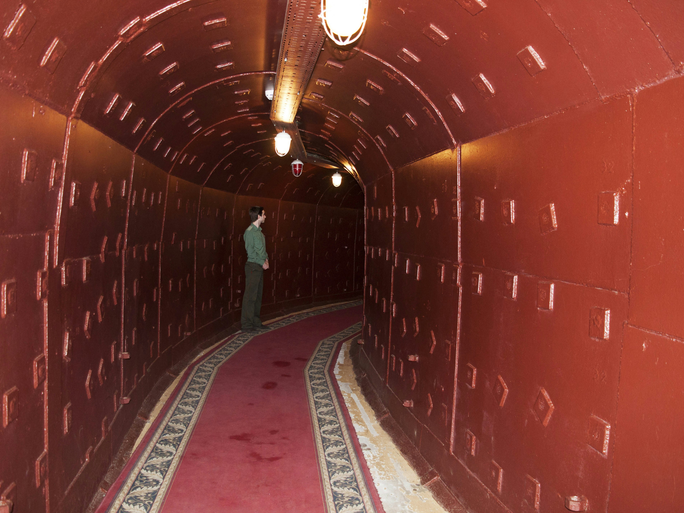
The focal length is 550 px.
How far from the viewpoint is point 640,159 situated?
7.05ft

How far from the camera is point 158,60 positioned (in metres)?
3.80

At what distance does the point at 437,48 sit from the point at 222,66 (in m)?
2.11

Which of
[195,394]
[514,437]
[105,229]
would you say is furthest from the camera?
[195,394]

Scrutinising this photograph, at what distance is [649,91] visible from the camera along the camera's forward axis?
82.3 inches

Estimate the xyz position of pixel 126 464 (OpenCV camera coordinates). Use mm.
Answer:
(-1758, 1690, 4515)

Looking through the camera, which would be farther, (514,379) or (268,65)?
(268,65)

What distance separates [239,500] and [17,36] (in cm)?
319

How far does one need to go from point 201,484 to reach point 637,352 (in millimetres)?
3285

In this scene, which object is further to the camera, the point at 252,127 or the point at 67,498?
the point at 252,127

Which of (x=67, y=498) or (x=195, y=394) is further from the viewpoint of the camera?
(x=195, y=394)

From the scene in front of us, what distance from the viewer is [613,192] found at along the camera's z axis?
2.32m

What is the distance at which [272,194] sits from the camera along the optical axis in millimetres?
11485

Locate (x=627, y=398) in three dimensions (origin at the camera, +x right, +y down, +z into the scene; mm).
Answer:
(1148, 571, 2207)

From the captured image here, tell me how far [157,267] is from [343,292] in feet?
29.5

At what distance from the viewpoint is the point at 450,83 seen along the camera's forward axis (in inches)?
139

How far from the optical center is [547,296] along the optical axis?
282cm

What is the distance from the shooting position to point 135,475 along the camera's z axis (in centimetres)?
431

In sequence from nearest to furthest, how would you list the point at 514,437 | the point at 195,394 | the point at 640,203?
the point at 640,203
the point at 514,437
the point at 195,394

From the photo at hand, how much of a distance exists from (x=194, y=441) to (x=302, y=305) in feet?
27.1

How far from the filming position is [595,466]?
7.91ft

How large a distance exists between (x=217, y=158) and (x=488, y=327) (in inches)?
223

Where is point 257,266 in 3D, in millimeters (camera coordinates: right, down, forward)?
(-1576, 190, 10345)
